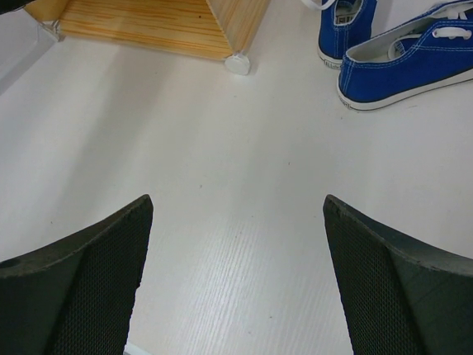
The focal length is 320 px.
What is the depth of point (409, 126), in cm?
38.0
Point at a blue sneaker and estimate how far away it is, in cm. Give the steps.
Position in the image: (453, 44)
Endpoints: (415, 18), (436, 88)
Span in the image = sqrt((436 - 415)^2 + (88 - 18)^2) = 73 px
Actual span: about 8.6 cm
Distance = focal length * actual span / span in the image = 320 * 8.6 / 73 = 37.7 cm
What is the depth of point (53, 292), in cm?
7.0
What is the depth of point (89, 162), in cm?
49.7
